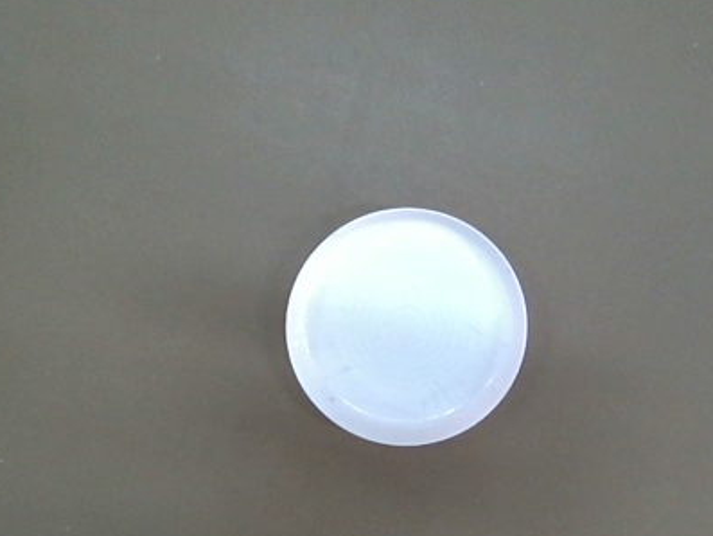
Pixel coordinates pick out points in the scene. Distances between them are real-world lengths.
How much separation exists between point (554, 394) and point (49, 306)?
0.411 m

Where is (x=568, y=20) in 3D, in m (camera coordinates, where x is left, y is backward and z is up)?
(-0.158, -0.527, 0.182)

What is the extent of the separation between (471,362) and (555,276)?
3.74 inches

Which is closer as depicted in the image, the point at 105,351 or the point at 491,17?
the point at 491,17

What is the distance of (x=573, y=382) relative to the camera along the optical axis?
0.549 metres

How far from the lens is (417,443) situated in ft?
1.803

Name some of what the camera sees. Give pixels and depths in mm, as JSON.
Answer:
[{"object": "plate", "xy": [406, 326], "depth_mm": 546}]

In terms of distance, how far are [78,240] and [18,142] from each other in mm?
84

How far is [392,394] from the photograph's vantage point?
0.553 m

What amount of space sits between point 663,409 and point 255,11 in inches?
17.49

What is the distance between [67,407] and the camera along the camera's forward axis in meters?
0.569

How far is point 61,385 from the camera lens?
0.567 meters

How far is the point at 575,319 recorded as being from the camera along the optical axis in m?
0.545

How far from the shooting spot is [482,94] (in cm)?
53.4

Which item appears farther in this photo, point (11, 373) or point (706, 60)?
point (11, 373)

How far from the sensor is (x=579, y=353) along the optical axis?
21.54 inches

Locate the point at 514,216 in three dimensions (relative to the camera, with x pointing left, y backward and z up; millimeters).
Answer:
(-123, -541, 39)
